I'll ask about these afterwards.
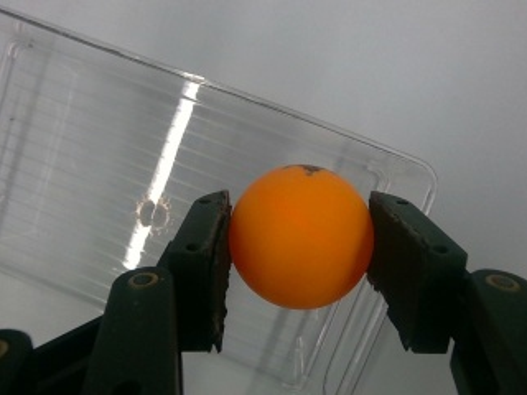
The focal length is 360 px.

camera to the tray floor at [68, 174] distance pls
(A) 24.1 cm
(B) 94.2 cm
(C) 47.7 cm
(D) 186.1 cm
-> A
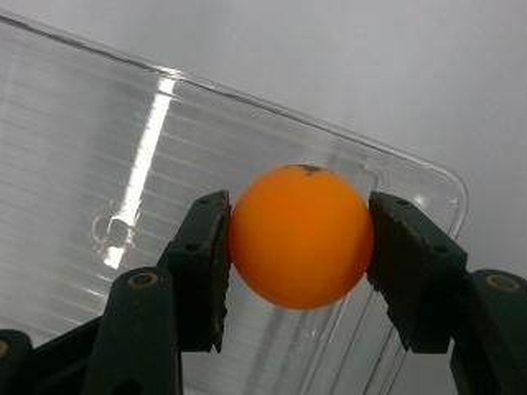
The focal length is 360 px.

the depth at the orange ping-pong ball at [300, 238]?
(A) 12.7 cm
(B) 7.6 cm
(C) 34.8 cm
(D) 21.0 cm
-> B
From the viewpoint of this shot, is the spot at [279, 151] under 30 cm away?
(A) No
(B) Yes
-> B
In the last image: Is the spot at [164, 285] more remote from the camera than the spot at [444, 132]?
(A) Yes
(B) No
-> B
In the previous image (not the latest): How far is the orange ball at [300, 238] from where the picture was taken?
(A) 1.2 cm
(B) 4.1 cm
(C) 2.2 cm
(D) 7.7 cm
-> D
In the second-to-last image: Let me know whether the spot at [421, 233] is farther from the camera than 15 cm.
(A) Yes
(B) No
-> B
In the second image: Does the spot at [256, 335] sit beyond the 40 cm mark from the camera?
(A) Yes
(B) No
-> B
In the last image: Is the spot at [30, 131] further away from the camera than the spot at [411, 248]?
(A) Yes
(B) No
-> A
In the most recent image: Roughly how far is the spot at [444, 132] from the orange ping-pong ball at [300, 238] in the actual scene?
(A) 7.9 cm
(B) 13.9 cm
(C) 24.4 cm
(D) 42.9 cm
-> B
